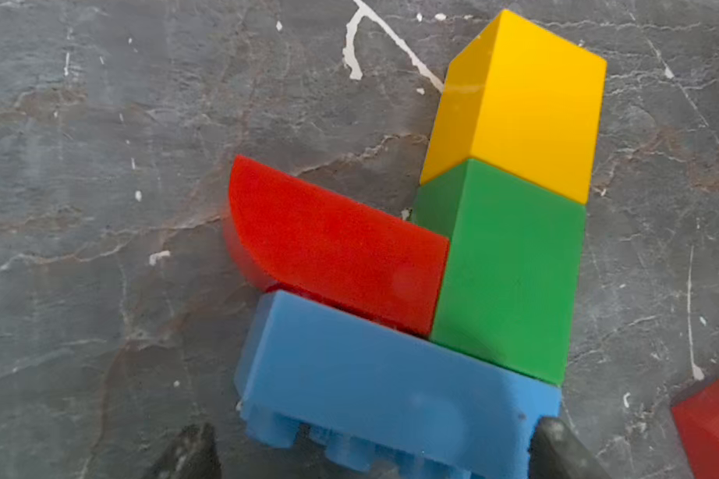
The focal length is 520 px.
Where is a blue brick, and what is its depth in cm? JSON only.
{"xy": [392, 399], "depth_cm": 10.0}
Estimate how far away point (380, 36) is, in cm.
15.5
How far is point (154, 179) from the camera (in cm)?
12.6
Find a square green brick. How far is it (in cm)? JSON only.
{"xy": [511, 226], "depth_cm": 11.7}
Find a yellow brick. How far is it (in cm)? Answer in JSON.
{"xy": [522, 99], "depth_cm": 12.6}
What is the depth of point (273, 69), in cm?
14.2
